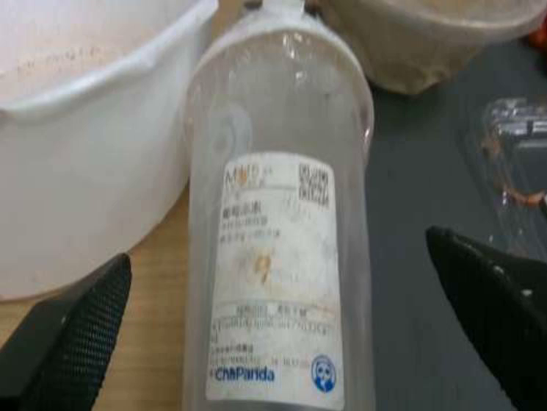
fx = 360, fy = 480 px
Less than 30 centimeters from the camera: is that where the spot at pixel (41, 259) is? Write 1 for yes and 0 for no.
1
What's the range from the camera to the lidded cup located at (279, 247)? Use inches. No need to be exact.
Approximately 5 inches.
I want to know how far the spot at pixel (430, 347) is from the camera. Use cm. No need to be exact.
Looks like 19 centimeters.
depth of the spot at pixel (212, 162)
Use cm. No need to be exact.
The spot at pixel (212, 162) sits about 15 centimeters away.
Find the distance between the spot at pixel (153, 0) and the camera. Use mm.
I'd say 252 millimeters.
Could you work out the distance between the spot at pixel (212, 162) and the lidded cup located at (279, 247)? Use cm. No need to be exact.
Around 5 centimeters, point to point.
